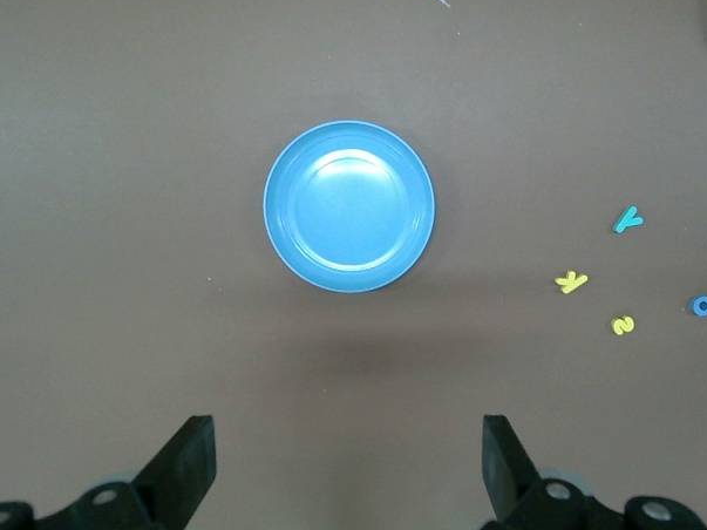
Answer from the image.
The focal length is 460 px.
The axial distance from the jaws to the blue plate near (x=347, y=198) is 38 cm.
Horizontally, the blue plate near (x=347, y=198) is offset from the gripper to the left.
